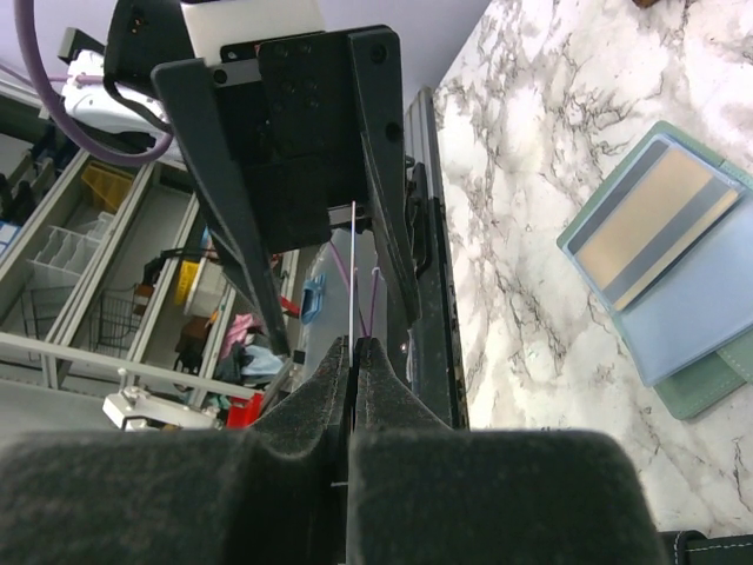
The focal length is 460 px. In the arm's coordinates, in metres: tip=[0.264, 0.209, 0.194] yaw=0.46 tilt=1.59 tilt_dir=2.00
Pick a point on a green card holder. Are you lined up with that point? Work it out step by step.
Green card holder: pixel (697, 387)
Going straight down, the gripper lands at: (716, 450)
Gap right in the picture ≈ 0.009 m, after correcting for the viewing angle (in raw pixels, the point is left of the landing spot)
Gap up in the picture ≈ 0.027 m
Picture right, in the arm's axes = (cos(yaw), sin(yaw)) = (cos(0.46), sin(0.46)) = (0.896, 0.444)
Picture up, in the arm's axes = (-sin(yaw), cos(yaw)) = (-0.444, 0.896)
Move = gap right × picture right + gap up × picture up = 0.009 × (0.896, 0.444) + 0.027 × (-0.444, 0.896) = (-0.004, 0.028) m
Goal = tip + move = (0.264, 0.209) + (-0.004, 0.028) = (0.260, 0.237) m
Distance to move = √((-0.004)² + 0.028²) = 0.028 m
Lined up (within 0.02 m)? 0.028 ≥ 0.02, so no
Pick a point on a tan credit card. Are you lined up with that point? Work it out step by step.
Tan credit card: pixel (657, 211)
Going straight down, the gripper lands at: (716, 450)
Gap right in the picture ≈ 0.040 m, after correcting for the viewing angle (in raw pixels, the point is left of the landing spot)
Gap up in the picture ≈ 0.123 m
Picture right, in the arm's axes = (cos(yaw), sin(yaw)) = (cos(0.46), sin(0.46)) = (0.896, 0.444)
Picture up, in the arm's axes = (-sin(yaw), cos(yaw)) = (-0.444, 0.896)
Move = gap right × picture right + gap up × picture up = 0.040 × (0.896, 0.444) + 0.123 × (-0.444, 0.896) = (-0.019, 0.128) m
Goal = tip + move = (0.264, 0.209) + (-0.019, 0.128) = (0.245, 0.337) m
Distance to move = √((-0.019)² + 0.128²) = 0.129 m
Lined up (within 0.02 m)? 0.129 ≥ 0.02, so no
